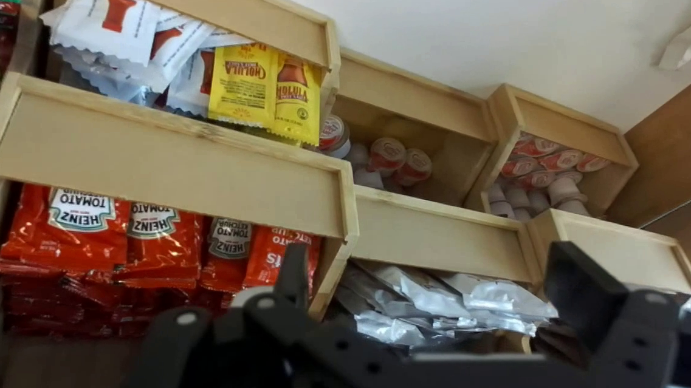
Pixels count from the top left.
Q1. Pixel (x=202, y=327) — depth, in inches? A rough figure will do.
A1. 4

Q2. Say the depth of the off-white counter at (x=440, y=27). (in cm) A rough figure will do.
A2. 33

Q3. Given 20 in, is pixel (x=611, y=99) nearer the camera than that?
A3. Yes

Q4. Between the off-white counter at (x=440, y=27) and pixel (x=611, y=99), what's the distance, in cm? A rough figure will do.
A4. 19

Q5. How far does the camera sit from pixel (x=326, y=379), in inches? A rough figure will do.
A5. 3

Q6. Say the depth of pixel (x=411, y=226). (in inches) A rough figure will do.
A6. 11

